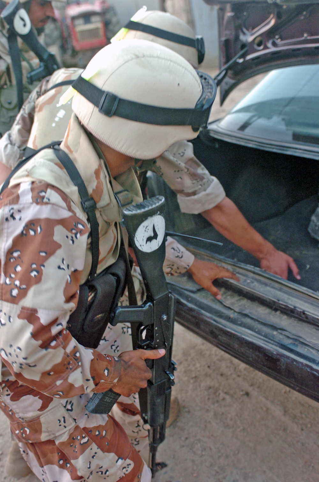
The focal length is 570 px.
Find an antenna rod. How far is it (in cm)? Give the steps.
Pixel: (192, 237)
Edge pixels: (165, 232), (222, 244)
Span in the image = sqrt((222 - 165)**2 + (244 - 232)**2) = 58 px
Actual span ~ 14.3 cm
Distance from the camera = focal length * actual span / span in the image = 570 * 14.3 / 58 = 140.5 cm
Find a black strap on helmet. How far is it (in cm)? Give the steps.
Pixel: (148, 111)
Edge pixels: (73, 87), (209, 109)
Span in the image = sqrt((209 - 73)**2 + (109 - 87)**2) = 138 px
Actual span ~ 29.4 cm
Distance from the camera = focal length * actual span / span in the image = 570 * 29.4 / 138 = 121.4 cm
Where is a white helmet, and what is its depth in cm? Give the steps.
Pixel: (141, 98)
Edge pixels: (76, 90), (210, 105)
Span in the image = sqrt((210 - 76)**2 + (105 - 90)**2) = 135 px
Actual span ~ 28.8 cm
Distance from the camera = focal length * actual span / span in the image = 570 * 28.8 / 135 = 121.6 cm
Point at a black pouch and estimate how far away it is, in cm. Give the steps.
Pixel: (98, 303)
Edge pixels: (78, 342), (123, 248)
Span in the image = sqrt((123 - 78)**2 + (342 - 248)**2) = 104 px
Actual span ~ 23.9 cm
Distance from the camera = focal length * actual span / span in the image = 570 * 23.9 / 104 = 131.0 cm
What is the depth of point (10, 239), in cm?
111.2
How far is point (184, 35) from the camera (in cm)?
182.6
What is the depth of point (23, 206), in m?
1.126
